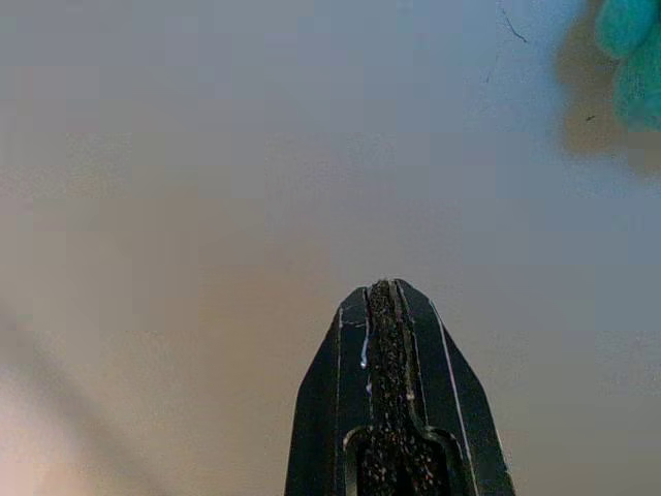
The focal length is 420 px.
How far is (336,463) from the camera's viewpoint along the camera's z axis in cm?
6.1

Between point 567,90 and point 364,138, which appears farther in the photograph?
point 364,138

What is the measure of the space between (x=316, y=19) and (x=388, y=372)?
0.178m

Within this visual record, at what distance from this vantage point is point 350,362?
0.245 ft

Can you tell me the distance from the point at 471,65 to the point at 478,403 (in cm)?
16.3

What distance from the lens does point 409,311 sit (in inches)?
3.27

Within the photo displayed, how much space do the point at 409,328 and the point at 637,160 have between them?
0.168 metres

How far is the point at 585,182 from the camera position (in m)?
0.198

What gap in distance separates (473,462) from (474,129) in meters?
0.172

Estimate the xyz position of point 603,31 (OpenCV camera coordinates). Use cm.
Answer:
(10.1, -8.0, 15.4)

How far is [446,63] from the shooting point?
0.619ft

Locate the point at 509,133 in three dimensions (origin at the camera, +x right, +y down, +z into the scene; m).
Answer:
(0.084, -0.053, 0.197)

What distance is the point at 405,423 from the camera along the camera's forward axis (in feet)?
0.217

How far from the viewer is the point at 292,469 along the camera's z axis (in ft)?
0.210

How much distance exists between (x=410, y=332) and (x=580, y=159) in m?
0.162

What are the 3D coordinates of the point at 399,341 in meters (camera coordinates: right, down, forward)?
(0.013, 0.017, 0.077)

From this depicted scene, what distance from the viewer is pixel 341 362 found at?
0.245 feet

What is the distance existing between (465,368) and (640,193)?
176 mm

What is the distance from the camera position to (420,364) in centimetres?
7.3
